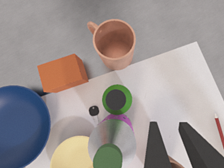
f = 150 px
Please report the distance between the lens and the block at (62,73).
approx. 30.9 centimeters
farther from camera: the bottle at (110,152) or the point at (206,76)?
the point at (206,76)
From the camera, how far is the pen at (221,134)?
approx. 31.9 centimeters
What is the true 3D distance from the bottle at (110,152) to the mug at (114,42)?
approx. 25.8 centimeters
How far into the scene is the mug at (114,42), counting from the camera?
approx. 36.0 centimeters
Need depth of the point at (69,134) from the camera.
approx. 35.3 centimeters
